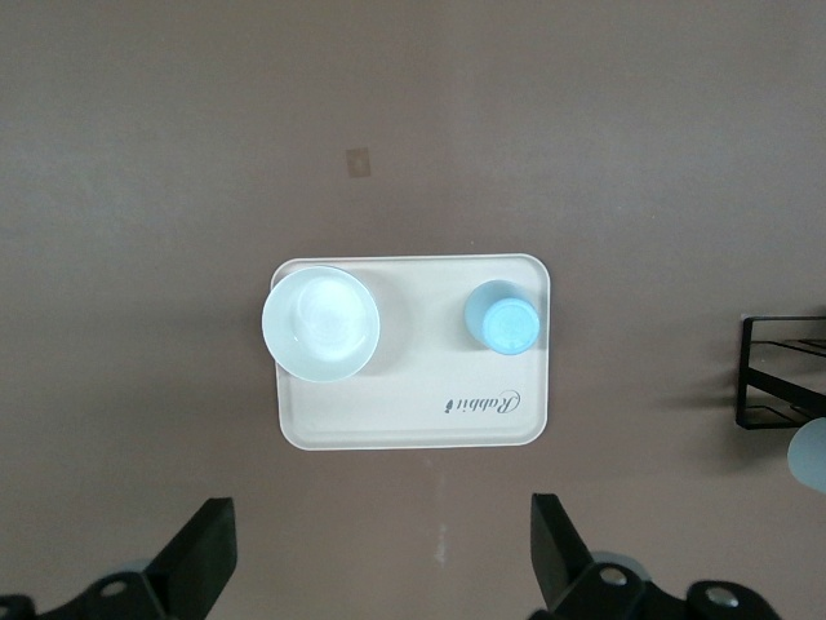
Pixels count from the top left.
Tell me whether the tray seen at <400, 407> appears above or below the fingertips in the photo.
above
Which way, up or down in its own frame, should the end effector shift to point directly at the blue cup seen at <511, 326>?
up
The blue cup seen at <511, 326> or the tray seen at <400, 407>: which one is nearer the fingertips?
the blue cup
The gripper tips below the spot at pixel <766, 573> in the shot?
no
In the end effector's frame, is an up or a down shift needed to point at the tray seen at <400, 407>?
down
